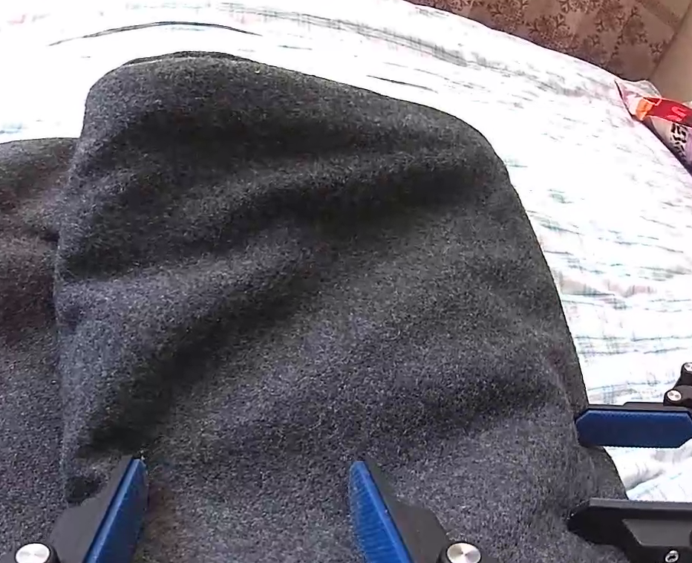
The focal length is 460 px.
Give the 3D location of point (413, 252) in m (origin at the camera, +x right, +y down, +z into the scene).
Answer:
(0.025, -0.011, 0.169)

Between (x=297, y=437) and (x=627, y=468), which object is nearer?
(x=297, y=437)

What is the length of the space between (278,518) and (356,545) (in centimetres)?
2.2

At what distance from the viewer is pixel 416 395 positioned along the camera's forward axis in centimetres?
13.7

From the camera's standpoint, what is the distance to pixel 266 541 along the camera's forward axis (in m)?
0.102

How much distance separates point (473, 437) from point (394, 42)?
17.39 inches

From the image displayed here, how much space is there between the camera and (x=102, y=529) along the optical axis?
0.228 ft

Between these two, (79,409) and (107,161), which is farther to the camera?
(107,161)

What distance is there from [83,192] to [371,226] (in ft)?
0.338

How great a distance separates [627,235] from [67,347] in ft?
1.392

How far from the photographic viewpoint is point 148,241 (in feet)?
0.450

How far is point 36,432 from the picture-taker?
10.6 centimetres

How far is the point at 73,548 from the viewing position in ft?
0.201

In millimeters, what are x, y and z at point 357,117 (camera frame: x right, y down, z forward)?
(7, -66, 176)

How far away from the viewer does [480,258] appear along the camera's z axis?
178 millimetres

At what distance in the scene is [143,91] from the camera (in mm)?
145

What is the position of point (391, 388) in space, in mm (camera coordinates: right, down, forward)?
(14, 32, 136)

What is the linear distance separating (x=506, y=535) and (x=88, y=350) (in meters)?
0.133

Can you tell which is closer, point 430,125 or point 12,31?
point 430,125

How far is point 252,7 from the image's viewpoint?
1.281ft

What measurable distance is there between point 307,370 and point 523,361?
7.8 cm

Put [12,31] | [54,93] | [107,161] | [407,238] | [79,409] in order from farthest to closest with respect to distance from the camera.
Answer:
[12,31], [54,93], [407,238], [107,161], [79,409]

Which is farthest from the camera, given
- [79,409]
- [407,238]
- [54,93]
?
[54,93]
